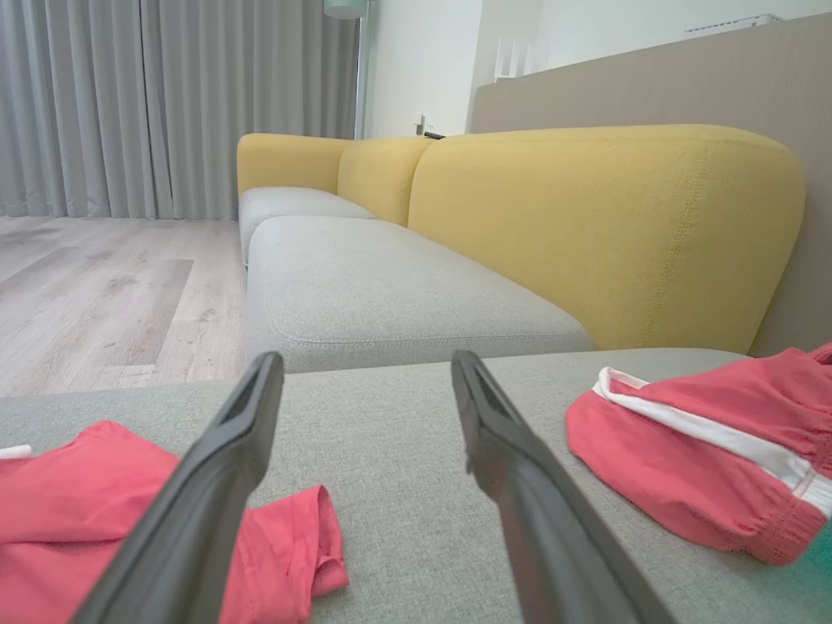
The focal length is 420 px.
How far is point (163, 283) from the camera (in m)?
1.809
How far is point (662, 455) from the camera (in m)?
0.266
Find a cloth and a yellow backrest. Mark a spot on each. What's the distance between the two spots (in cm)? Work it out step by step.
Cloth: at (731, 445), depth: about 23.6 cm
Yellow backrest: at (635, 219), depth: about 71.0 cm
Difference across the image: about 35.7 cm
Depth difference = 71.0 - 23.6 = 47.4 cm
Distance = sqrt(difference across the image^2 + depth difference^2) = sqrt(35.7^2 + 47.4^2) = 59.3 cm
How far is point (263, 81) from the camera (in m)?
3.143
